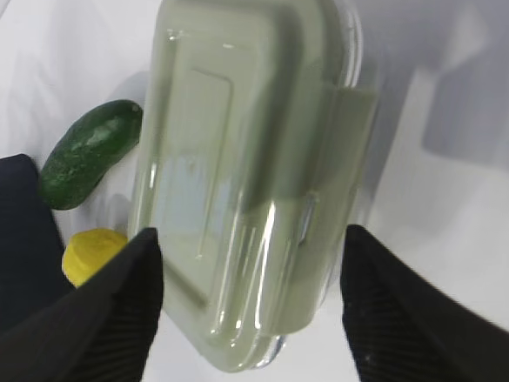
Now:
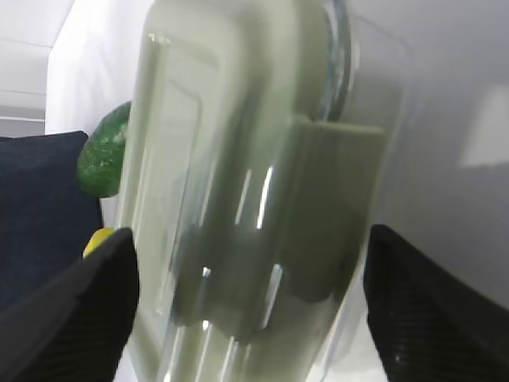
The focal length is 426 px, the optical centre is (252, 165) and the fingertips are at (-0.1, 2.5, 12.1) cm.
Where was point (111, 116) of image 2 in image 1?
[82, 121]
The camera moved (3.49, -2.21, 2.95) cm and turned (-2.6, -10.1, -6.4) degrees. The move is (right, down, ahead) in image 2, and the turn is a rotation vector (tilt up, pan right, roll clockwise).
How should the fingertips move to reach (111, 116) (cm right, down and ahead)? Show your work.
Match in image 1: (82, 121)
Lens distortion: small
Without the rotation = (82, 121) rotated by (2.6, 10.1, 6.4) degrees = (170, 90)
Shift in x = 170 − 111 = 59 px
Pixels from centre = 170 − 252 = -82 px
Depth = (focal length × move right − pixels from centre × move ahead) ÷ shift = (426 × 3.49 − (-82) × 2.95) ÷ 59 = (1486.74 − (-241.9)) ÷ 59 = 1728.64 ÷ 59 = 29.3 cm
Right of the camera = (x − centre x) × depth ÷ focal length = (111 − 252) × 29.3 ÷ 426 = -9.7 cm
Down from the camera = (y − centre y) × depth ÷ focal length = (116 − 165) × 29.3 ÷ 426 = -3.4 cm
Offset = (right, down, depth) − fingertips = (-9.7, -3.4, 29.3) − (-0.1, 2.5, 12.1) = (-9.6, -5.9, 17.2) cm
Would the fingertips close on that exact spot? no
